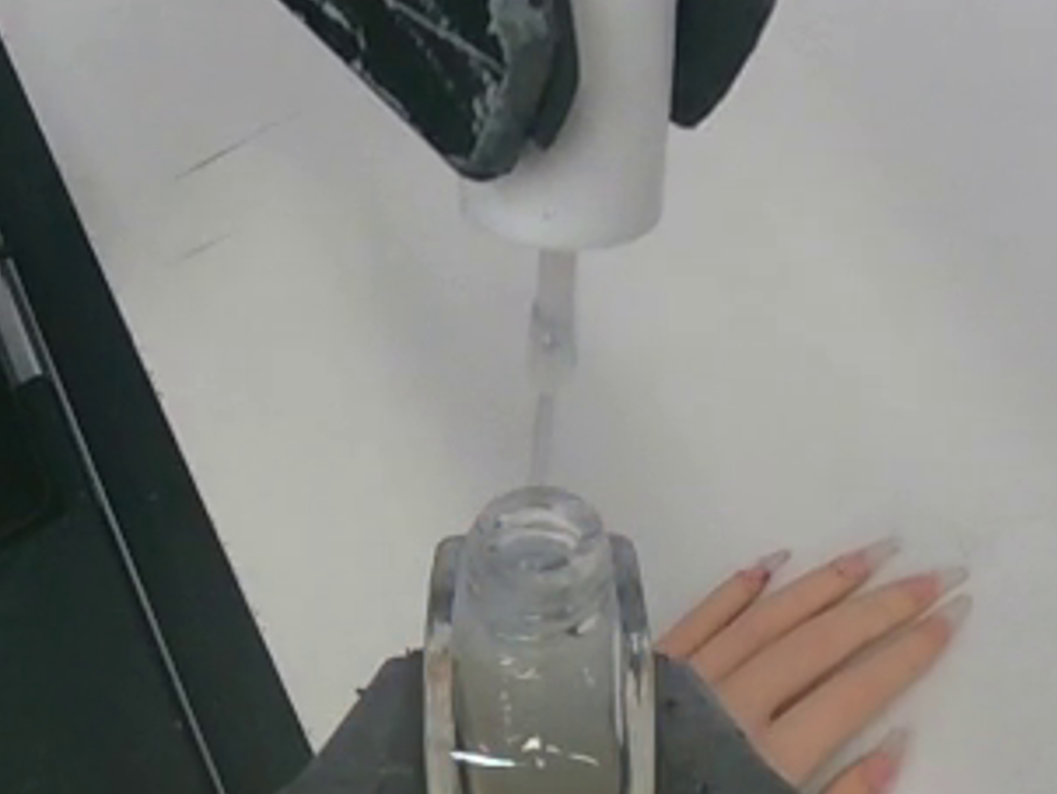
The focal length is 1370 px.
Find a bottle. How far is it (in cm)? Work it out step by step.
Position in the image: (540, 652)
Edge pixels: (425, 729), (652, 729)
Size in pixels = 652 − 425 = 227 px
True size ≈ 2.0 cm
Depth = focal length × true size ÷ size in pixels = 1370 × 2.0 ÷ 227 = 12.1 cm
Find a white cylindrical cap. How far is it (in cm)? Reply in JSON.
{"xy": [589, 190], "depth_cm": 10.0}
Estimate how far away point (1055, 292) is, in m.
0.493
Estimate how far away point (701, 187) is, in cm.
53.6
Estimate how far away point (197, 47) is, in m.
0.610
